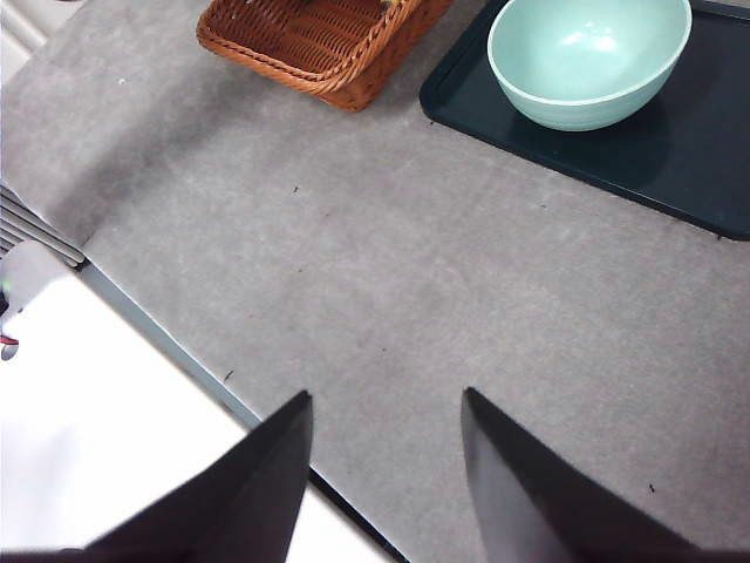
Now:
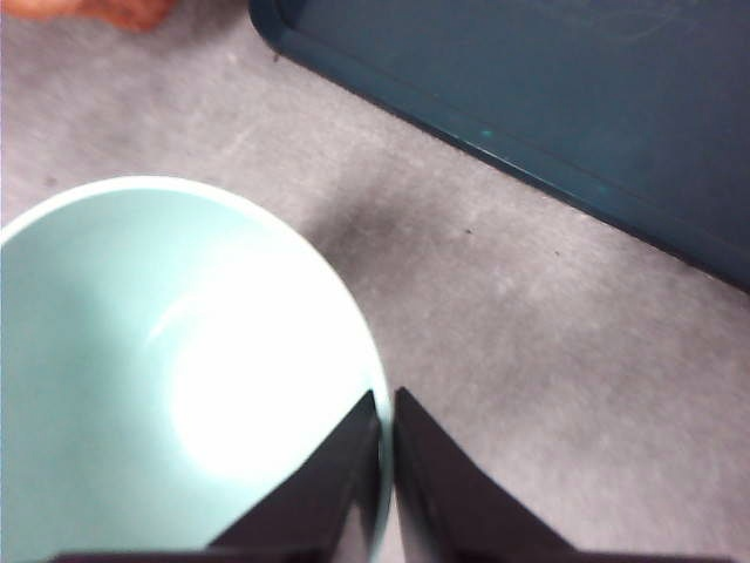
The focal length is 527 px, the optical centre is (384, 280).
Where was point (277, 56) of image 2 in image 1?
[432, 122]
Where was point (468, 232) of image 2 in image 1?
[543, 206]
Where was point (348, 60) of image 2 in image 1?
[475, 120]
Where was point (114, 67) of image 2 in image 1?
[337, 130]
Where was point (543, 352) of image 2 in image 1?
[587, 268]
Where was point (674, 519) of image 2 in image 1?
[670, 358]
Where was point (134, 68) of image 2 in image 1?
[349, 130]
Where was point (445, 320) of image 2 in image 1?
[527, 253]
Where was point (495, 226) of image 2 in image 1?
[559, 203]
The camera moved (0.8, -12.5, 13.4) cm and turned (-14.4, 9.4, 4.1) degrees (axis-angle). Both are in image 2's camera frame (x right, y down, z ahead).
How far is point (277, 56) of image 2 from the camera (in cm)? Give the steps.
Same point in image 1: (432, 122)
Lens distortion: small
With the camera's turn undone = (432, 122) rotated by (14.4, -9.4, -4.1) degrees = (328, -38)
Parallax in y = -38 - 56 = -94 px
Pixels from centre = -38 - 280 = -318 px
Depth = (focal length * move down - pixels from centre * move ahead) / parallax = (527 * (-12.5) - (-318) * 13.4) / (-94) = (-6587.5 - (-4261.2)) / (-94) = -2326.3 / (-94) = 24.7 cm
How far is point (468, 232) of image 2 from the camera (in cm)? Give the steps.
Same point in image 1: (543, 206)
Lens distortion: small
With the camera's turn undone = (543, 206) rotated by (14.4, -9.4, -4.1) degrees = (449, 59)
Parallax in y = 59 - 232 = -173 px
Pixels from centre = 59 - 280 = -221 px
Depth = (focal length * move down - pixels from centre * move ahead) / parallax = (527 * (-12.5) - (-221) * 13.4) / (-173) = (-6587.5 - (-2961.4)) / (-173) = -3626.1 / (-173) = 21.0 cm
